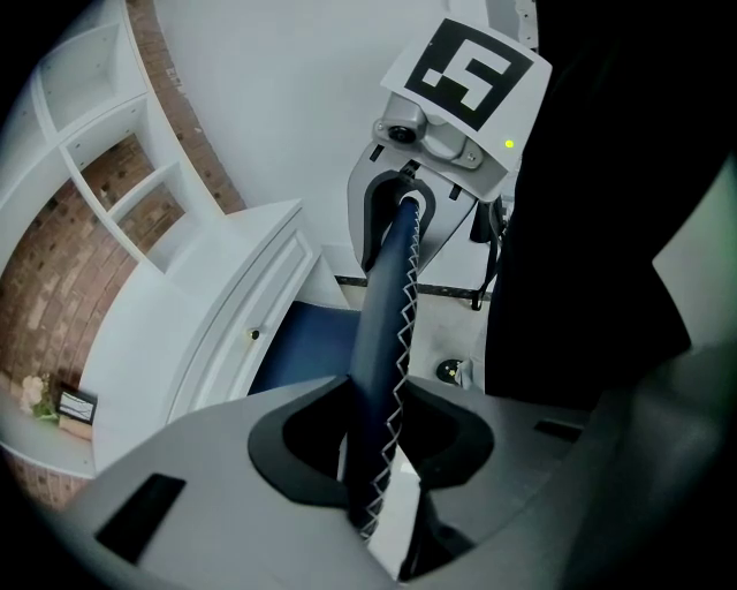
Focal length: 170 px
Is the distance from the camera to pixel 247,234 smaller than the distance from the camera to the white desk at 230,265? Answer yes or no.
No.
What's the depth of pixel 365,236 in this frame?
156 millimeters.
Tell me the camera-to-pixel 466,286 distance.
857 millimeters.
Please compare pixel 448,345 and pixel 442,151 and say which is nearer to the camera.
Pixel 442,151.
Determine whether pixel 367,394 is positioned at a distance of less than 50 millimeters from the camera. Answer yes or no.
No.
